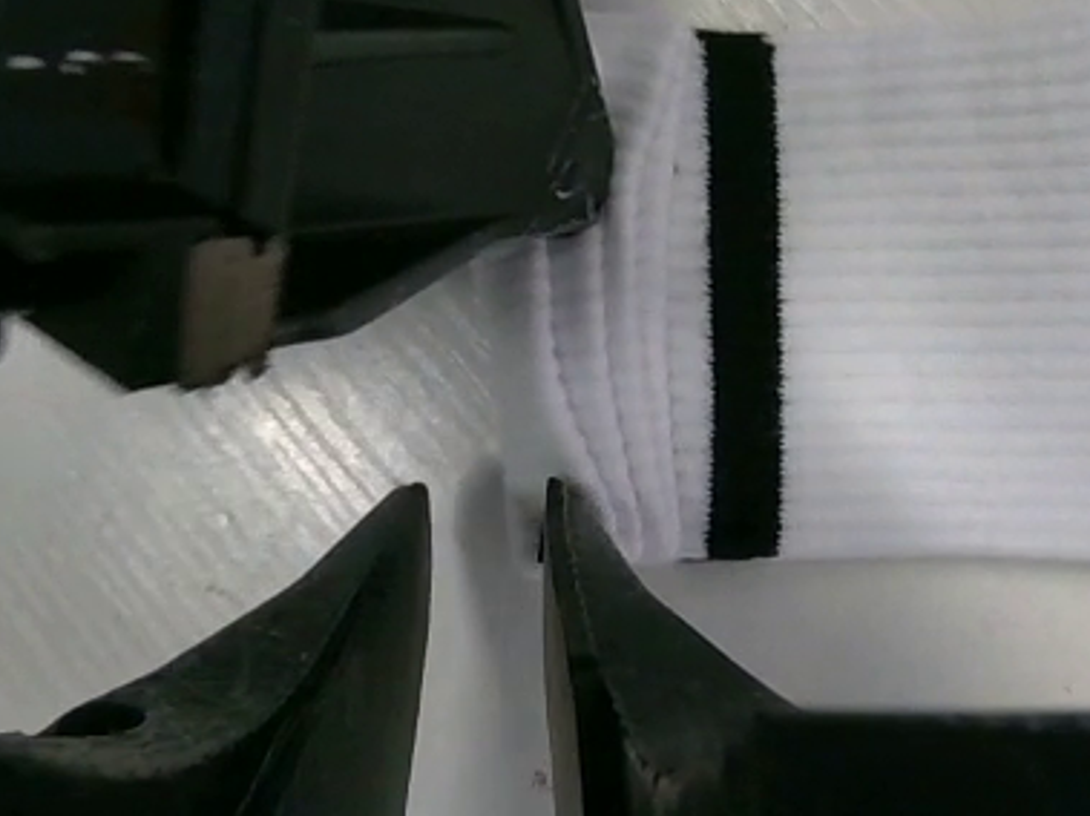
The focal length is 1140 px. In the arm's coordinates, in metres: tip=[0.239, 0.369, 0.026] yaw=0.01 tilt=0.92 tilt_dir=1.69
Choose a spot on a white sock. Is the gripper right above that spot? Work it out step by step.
White sock: at (1059, 285)
Going straight down, the gripper lands at: (503, 510)
Offset right in the image ≈ 0.077 m
Offset up in the image ≈ 0.031 m
Image right, in the arm's axes = (cos(yaw), sin(yaw)) = (cos(0.01), sin(0.01)) = (1.000, 0.010)
Image up, in the arm's axes = (-sin(yaw), cos(yaw)) = (-0.010, 1.000)
Move = offset right · image right + offset up · image up = 0.077 · (1.000, 0.010) + 0.031 · (-0.010, 1.000) = (0.077, 0.032) m
Target = tip + move = (0.239, 0.369) + (0.077, 0.032) = (0.316, 0.401) m
Length of the move = √(0.077² + 0.032²) = 0.083 m
Lined up (within 0.02 m)? 0.083 ≥ 0.02, so no
